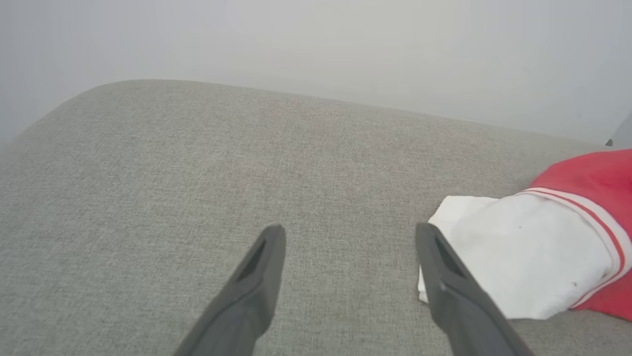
| the spot at pixel (x=606, y=341) range from camera | 180 mm |
| farthest of the spot at pixel (x=98, y=12) and the spot at pixel (x=100, y=178) | the spot at pixel (x=98, y=12) |
| the spot at pixel (x=472, y=91) camera range | 610 mm |
| farther target (the spot at pixel (x=551, y=352), the spot at pixel (x=489, y=89)) | the spot at pixel (x=489, y=89) |
| depth of the spot at pixel (x=109, y=185) | 270 mm |
